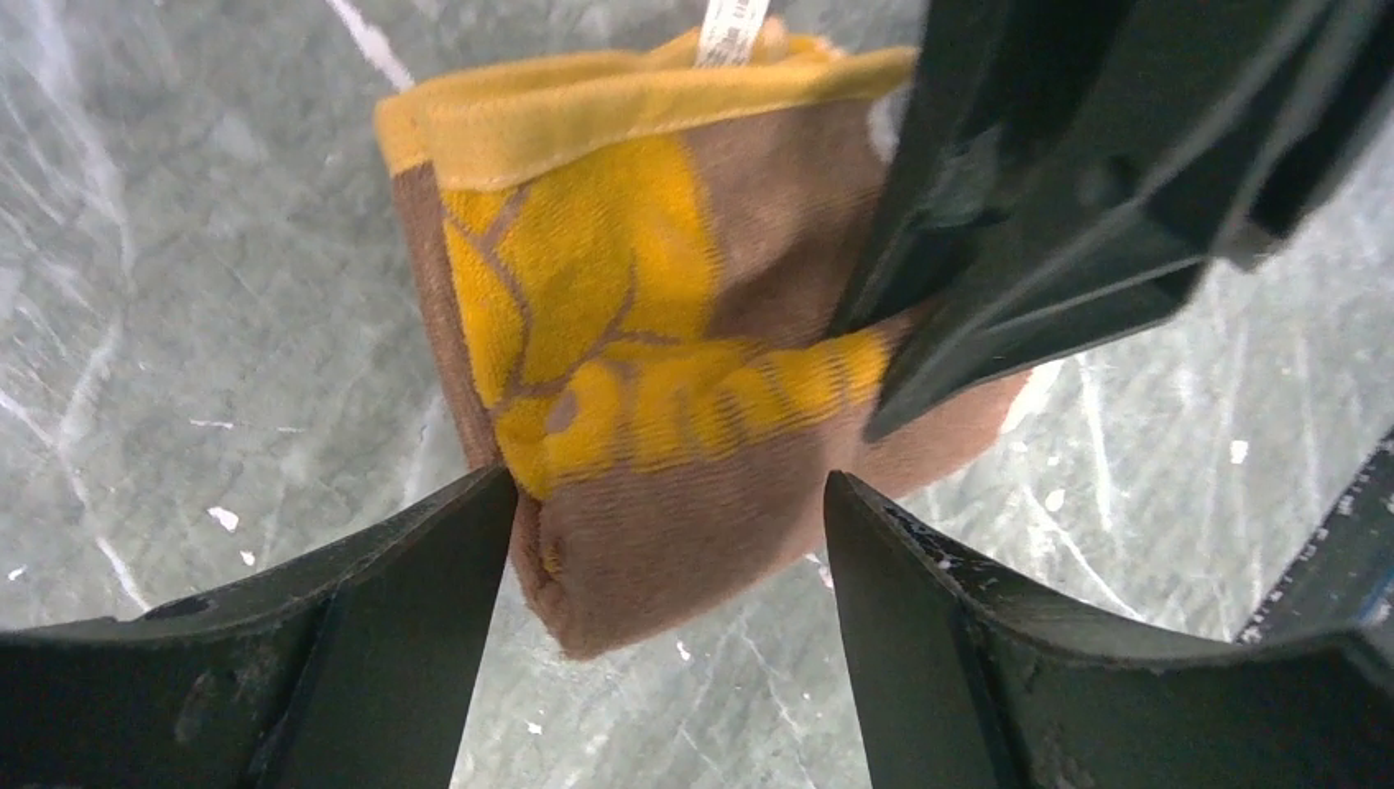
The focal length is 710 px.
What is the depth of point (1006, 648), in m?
0.065
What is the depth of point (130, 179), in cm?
15.1
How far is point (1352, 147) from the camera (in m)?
0.126
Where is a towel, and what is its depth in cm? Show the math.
Pixel: (636, 189)
Edges: (624, 51), (791, 562)
Span in pixels = √((791 - 624)² + (562 - 51)²) = 538 px
Actual span ≈ 12.6 cm
Distance = focal length · actual span / span in pixels = 710 · 12.6 / 538 = 16.6 cm
